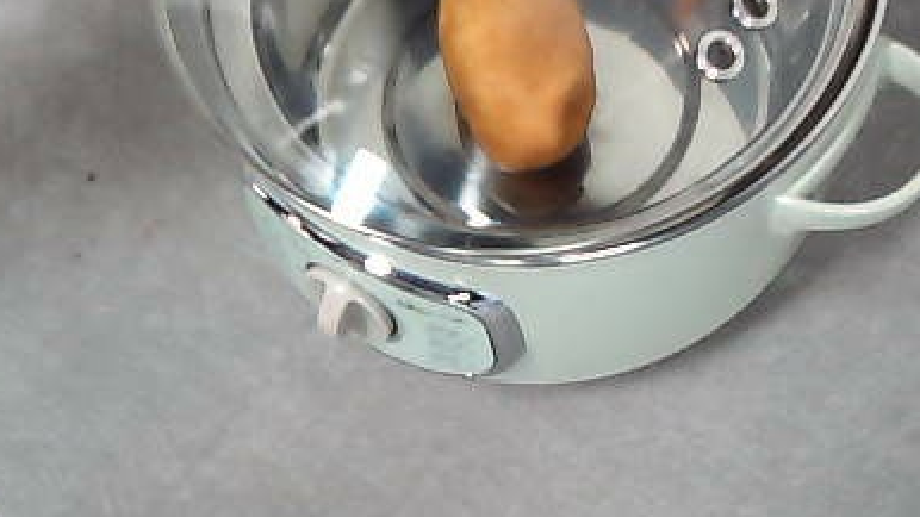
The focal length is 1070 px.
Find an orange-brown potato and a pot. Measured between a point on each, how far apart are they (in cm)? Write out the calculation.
Orange-brown potato: at (518, 65), depth ~ 39.6 cm
Pot: at (663, 294), depth ~ 37.9 cm
Gap in the image plane ~ 9.9 cm
Depth gap = 39.6 - 37.9 = 1.7 cm
Distance = sqrt(gap in the image plane**2 + depth gap**2) = sqrt(9.9**2 + 1.7**2) = 10.0 cm
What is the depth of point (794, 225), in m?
0.363
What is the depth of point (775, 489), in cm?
44.8
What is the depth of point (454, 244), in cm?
34.9
